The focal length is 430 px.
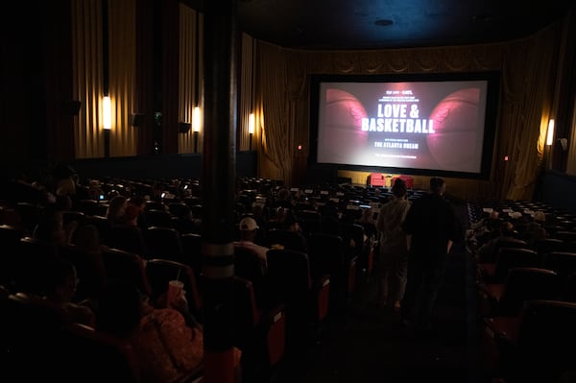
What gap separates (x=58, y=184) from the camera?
626cm

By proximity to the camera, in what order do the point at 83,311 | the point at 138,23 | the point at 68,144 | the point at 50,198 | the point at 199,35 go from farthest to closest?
the point at 199,35 → the point at 138,23 → the point at 68,144 → the point at 50,198 → the point at 83,311

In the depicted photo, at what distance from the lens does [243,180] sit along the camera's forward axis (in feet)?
38.7

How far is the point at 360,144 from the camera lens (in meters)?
17.2

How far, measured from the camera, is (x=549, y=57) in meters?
13.0

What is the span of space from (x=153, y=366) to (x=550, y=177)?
1345cm

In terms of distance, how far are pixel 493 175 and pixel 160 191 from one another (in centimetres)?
1204

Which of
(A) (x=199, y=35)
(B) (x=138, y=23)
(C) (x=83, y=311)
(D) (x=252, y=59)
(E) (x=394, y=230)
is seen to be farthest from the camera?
(D) (x=252, y=59)

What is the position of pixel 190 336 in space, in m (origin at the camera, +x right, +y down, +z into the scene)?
(-0.49, 0.73, 2.19)

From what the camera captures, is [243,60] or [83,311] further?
[243,60]

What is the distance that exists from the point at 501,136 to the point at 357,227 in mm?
12308

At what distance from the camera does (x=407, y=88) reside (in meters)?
16.2

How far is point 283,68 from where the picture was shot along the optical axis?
1784 centimetres

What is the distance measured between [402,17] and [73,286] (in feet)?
41.4

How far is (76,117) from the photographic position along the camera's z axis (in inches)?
385

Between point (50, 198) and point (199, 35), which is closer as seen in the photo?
point (50, 198)

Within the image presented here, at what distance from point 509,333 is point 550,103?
12.9 metres

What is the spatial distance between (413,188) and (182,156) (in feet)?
28.2

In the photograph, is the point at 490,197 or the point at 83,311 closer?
the point at 83,311

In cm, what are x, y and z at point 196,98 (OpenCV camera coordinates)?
(-294, -298, 1383)

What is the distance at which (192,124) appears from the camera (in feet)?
45.2

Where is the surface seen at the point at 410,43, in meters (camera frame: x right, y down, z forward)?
(4.49, -5.42, 15.84)

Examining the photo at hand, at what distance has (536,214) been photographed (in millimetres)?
7180
